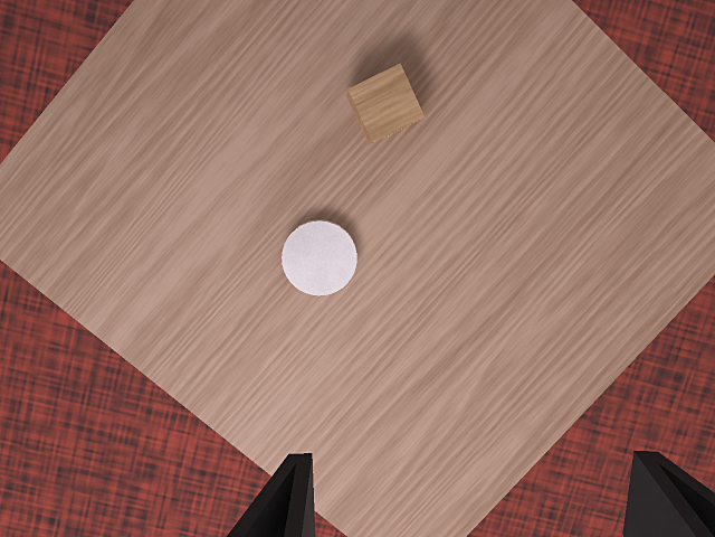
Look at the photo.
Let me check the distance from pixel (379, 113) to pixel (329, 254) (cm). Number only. 8.7
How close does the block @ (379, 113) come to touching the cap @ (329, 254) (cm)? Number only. 5.1
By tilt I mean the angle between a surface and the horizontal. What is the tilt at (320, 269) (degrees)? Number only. 0
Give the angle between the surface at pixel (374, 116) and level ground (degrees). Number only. 0
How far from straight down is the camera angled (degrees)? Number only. 9
